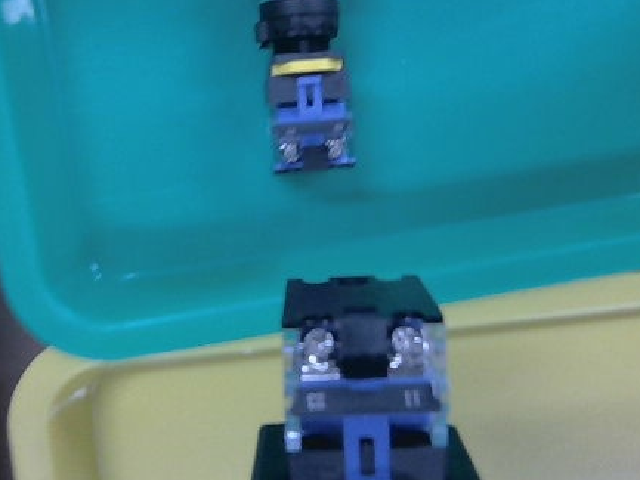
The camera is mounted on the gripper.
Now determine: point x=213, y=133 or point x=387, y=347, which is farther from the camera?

point x=213, y=133

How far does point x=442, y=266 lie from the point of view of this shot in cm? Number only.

26.6

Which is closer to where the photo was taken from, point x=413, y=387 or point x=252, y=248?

point x=413, y=387

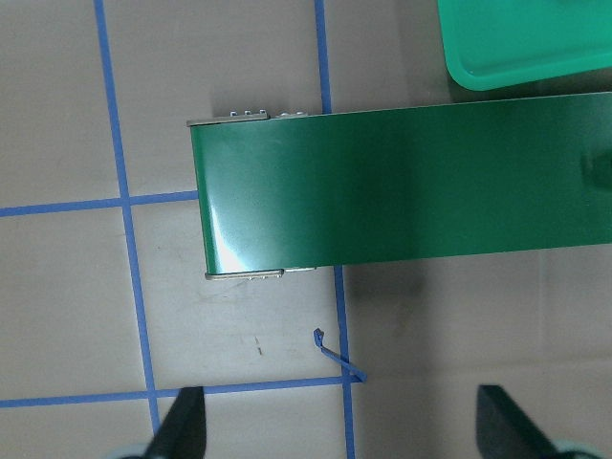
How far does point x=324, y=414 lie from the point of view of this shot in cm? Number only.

54.8

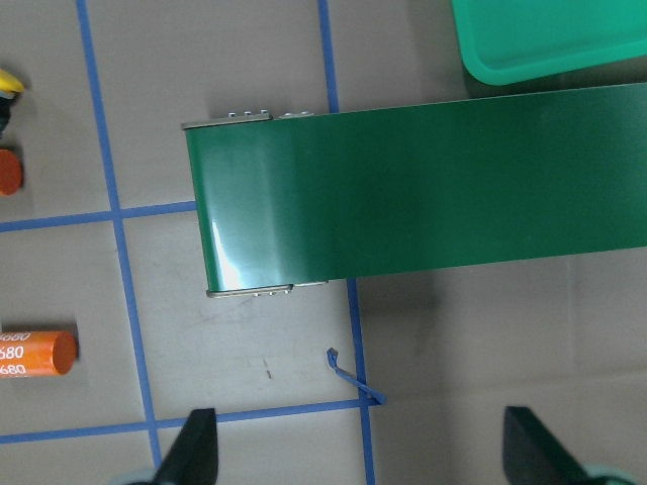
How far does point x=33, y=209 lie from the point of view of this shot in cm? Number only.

49.1

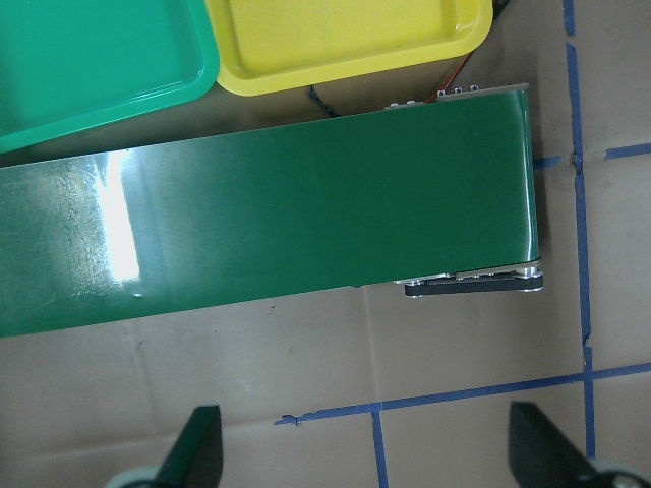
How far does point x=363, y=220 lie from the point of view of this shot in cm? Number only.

41.1

